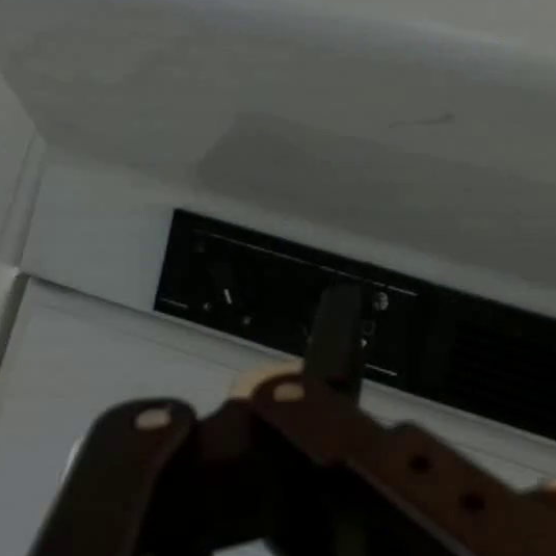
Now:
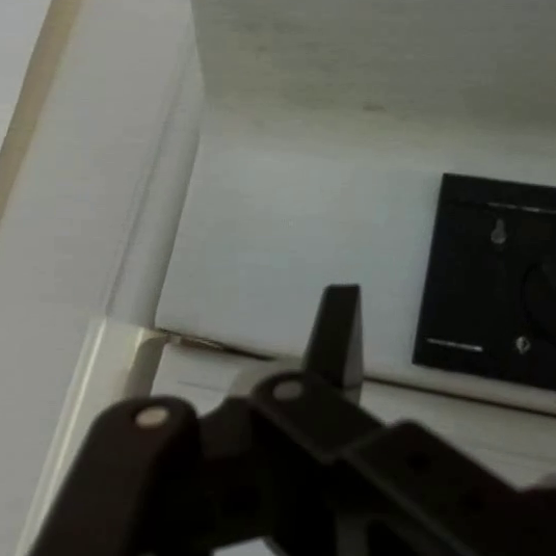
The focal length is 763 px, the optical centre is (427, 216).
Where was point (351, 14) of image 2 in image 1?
[109, 133]
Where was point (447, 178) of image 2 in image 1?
[176, 211]
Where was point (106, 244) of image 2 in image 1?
out of view
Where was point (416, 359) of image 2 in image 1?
[155, 307]
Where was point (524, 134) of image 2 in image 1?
[215, 194]
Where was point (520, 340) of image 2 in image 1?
[206, 304]
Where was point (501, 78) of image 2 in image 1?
[193, 171]
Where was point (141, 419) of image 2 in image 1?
on the gripper
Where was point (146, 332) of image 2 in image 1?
[17, 269]
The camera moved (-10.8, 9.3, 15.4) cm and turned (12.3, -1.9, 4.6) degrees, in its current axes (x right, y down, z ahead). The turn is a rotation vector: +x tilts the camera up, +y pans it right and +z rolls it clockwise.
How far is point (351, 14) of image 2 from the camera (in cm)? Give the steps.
Match in image 1: (109, 133)
Lens distortion: small
Without the rotation = (109, 133) rotated by (-12.3, 1.9, -4.6) degrees = (138, 322)
Disparity in y = 322 − 14 = 308 px
Pixels from centre = 322 − 216 = 106 px
Depth = (focal length × move down − pixels from centre × move ahead) ÷ disparity = (763 × 9.3 − 106 × 15.4) ÷ 308 = (7095.9 − 1632.4) ÷ 308 = 5463.5 ÷ 308 = 17.7 cm
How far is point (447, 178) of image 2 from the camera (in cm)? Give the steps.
Match in image 1: (176, 211)
Lens distortion: small
Without the rotation = (176, 211) rotated by (-12.3, 1.9, -4.6) degrees = (205, 396)
Disparity in x = 205 − 447 = -242 px
Pixels from centre = 205 − 427 = -222 px
Depth = (focal length × move right − pixels from centre × move ahead) ÷ disparity = (763 × (-10.8) − (-222) × 15.4) ÷ (-242) = (-8240.4 − (-3418.8)) ÷ (-242) = -4821.6 ÷ (-242) = 19.9 cm
